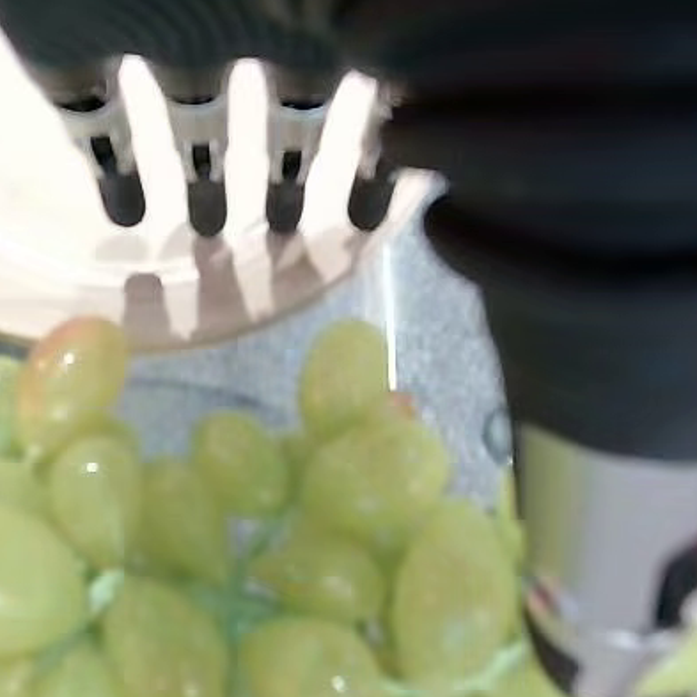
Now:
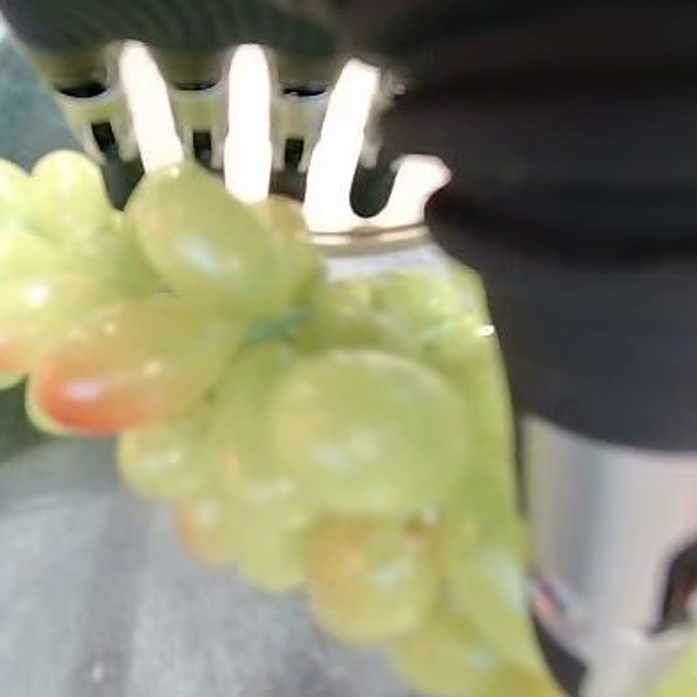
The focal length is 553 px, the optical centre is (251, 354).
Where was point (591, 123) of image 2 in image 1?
on the gripper
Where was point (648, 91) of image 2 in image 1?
on the gripper
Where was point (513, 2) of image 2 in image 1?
on the gripper
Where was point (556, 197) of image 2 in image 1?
on the gripper
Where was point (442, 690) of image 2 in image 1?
out of view
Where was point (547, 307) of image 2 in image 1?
on the gripper
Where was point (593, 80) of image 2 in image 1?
on the gripper
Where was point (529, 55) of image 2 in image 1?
on the gripper
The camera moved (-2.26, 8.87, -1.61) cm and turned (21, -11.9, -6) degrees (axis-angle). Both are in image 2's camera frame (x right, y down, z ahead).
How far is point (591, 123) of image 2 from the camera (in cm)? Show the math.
Match in image 1: it moves with the camera, so can't triangulate
Depth: about 4.7 cm
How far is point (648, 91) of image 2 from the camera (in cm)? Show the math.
Match in image 1: it moves with the camera, so can't triangulate
Depth: about 4.4 cm
